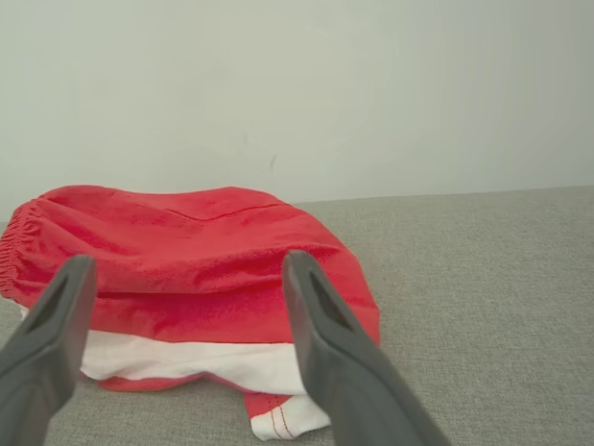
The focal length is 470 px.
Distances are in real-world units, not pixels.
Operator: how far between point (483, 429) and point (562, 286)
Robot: roughly 0.136m
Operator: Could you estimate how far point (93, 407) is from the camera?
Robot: roughly 0.252m
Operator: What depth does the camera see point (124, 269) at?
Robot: roughly 0.262m
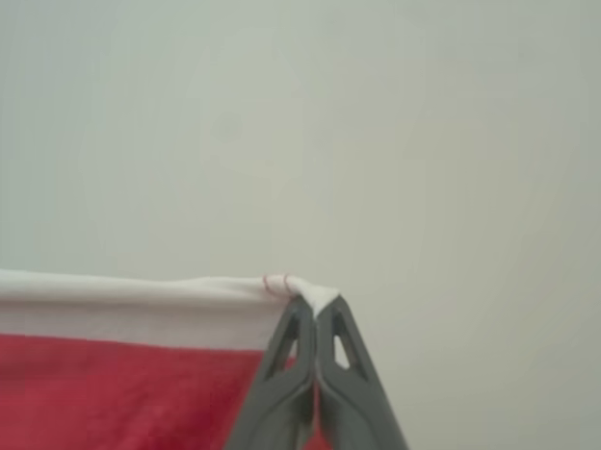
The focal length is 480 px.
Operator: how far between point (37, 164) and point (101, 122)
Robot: roughly 0.092m
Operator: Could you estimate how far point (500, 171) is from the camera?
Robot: roughly 0.492m
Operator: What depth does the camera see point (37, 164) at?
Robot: roughly 0.575m
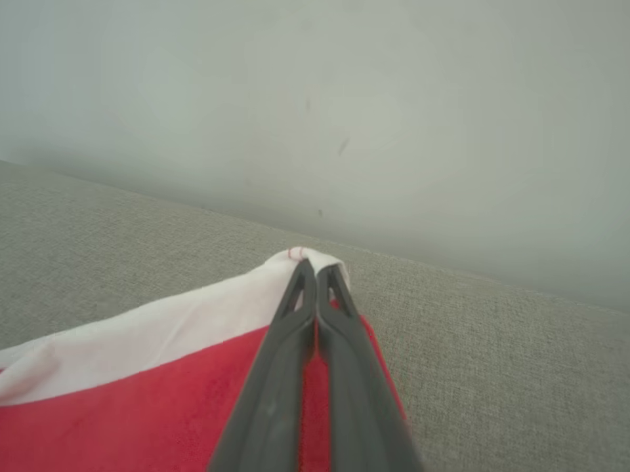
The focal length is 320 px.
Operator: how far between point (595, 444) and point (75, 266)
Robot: roughly 0.279m
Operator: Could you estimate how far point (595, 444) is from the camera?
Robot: roughly 0.108m
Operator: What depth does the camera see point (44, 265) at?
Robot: roughly 0.205m
